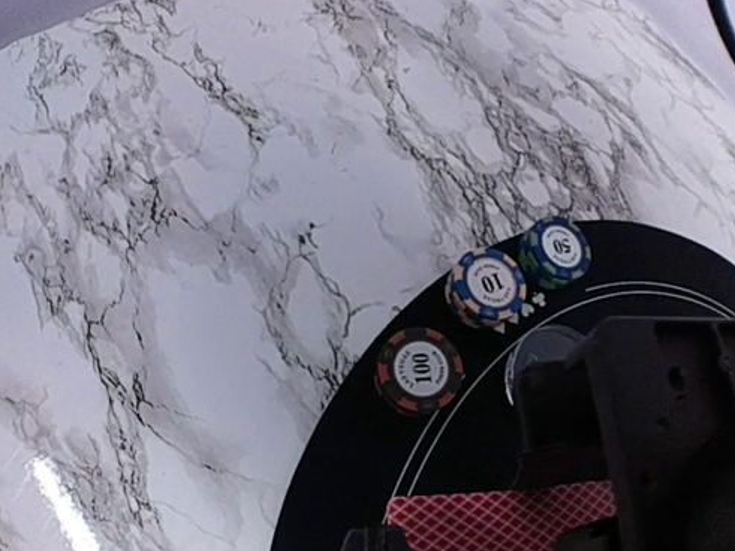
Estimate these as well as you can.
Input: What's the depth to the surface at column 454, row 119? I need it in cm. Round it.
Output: Roughly 33 cm.
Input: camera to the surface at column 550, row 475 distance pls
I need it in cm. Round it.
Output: Roughly 12 cm.
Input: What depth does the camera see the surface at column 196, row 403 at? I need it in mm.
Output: Roughly 223 mm.
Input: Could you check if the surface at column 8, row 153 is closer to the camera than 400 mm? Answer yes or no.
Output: Yes.
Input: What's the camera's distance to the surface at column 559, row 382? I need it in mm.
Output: Roughly 107 mm.
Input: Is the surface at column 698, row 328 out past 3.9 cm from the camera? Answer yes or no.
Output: Yes.
